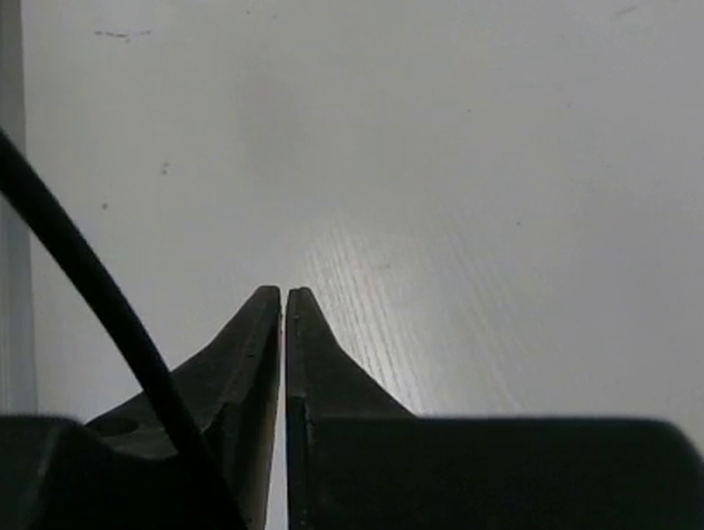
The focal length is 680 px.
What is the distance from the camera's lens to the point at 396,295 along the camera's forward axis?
34.1cm

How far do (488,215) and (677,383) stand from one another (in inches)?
4.55

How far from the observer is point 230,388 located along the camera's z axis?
89 millimetres

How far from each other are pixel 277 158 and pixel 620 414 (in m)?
0.217

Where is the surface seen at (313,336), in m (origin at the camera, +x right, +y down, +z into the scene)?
(-0.006, 0.011, 0.111)

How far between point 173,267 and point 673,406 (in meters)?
0.247

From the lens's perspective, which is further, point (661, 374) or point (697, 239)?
point (697, 239)

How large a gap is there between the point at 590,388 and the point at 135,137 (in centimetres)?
28.4

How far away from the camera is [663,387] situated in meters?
0.312

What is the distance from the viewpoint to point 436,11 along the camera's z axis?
0.428 meters

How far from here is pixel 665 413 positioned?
1.006 ft

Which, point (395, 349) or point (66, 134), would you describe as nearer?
point (395, 349)

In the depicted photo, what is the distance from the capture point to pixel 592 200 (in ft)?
1.173

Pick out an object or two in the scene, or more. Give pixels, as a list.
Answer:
- thin black cord [0,160]

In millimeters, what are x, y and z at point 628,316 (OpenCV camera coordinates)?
(129, 23, 328)

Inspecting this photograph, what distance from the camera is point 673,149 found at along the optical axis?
1.206ft

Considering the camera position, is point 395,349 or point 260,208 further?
point 260,208

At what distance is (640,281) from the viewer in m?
0.335
